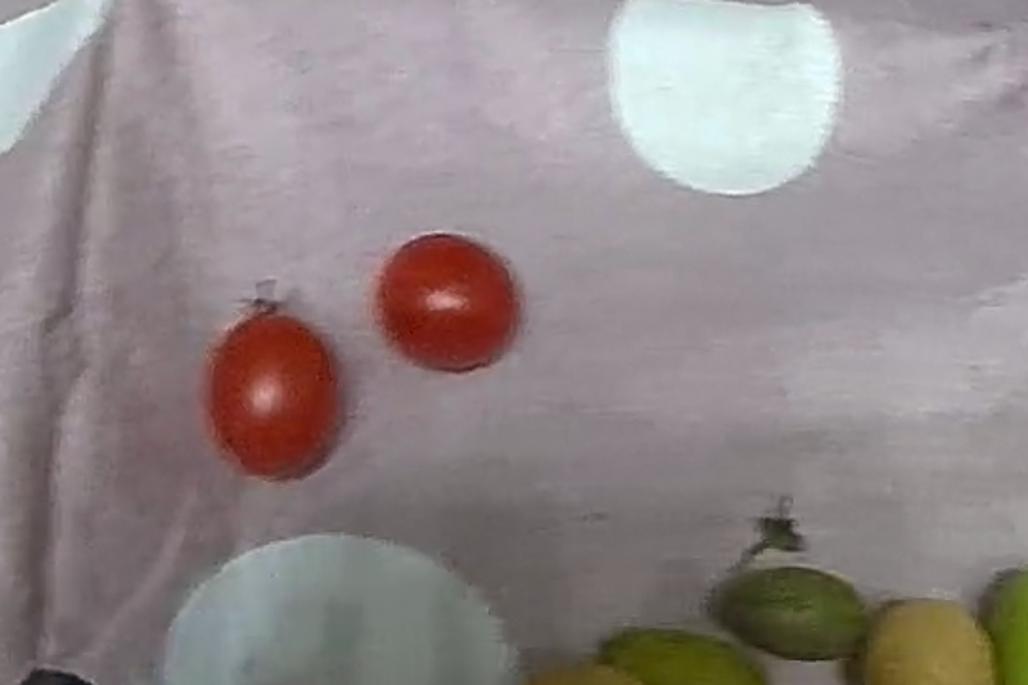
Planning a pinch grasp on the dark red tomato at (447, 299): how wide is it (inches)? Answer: Maybe 1.2 inches.
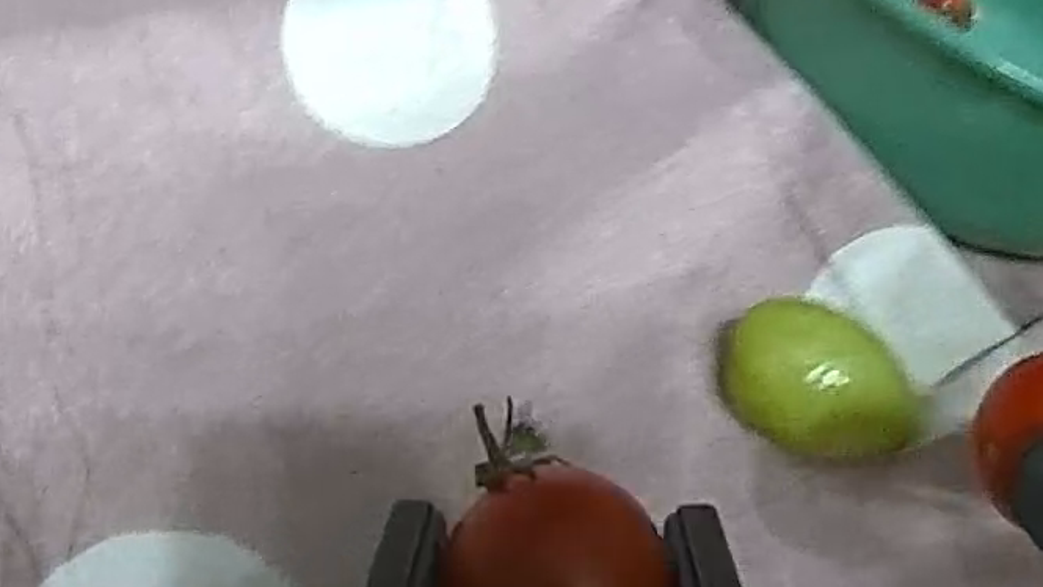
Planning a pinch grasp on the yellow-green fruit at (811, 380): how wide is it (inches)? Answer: Maybe 1.4 inches.
